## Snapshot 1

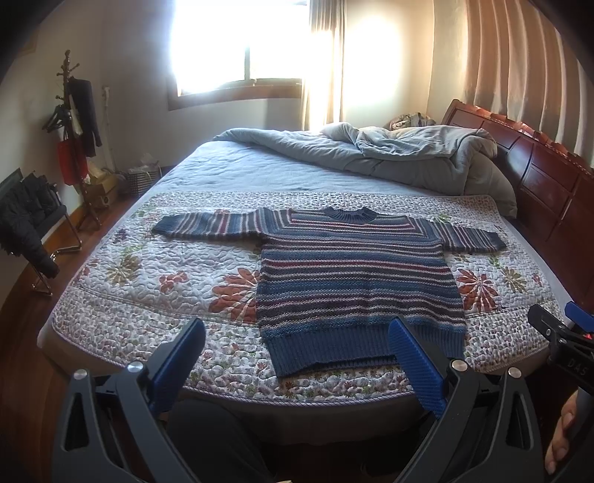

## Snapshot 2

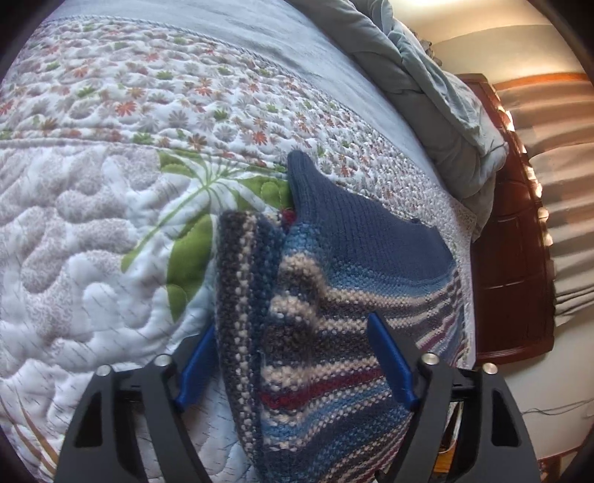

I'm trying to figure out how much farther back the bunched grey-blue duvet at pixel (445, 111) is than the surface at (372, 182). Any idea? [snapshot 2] Approx. 18.8cm.
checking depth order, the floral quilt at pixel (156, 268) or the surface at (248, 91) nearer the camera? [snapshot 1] The floral quilt at pixel (156, 268).
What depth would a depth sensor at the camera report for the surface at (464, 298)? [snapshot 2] Approx. 60.7cm.
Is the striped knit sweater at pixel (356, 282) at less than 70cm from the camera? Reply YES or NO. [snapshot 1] YES.
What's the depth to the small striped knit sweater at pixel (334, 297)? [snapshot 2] Approx. 12.4cm.
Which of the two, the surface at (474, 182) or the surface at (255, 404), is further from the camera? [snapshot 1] The surface at (474, 182).
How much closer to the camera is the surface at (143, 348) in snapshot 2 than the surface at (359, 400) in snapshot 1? 24.5cm.
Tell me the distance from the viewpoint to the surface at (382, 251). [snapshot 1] Approx. 59.1cm.
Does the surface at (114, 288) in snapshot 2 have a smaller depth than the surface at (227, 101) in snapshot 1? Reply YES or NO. YES.
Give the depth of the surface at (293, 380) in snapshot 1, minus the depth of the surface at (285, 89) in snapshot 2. 14.7cm.
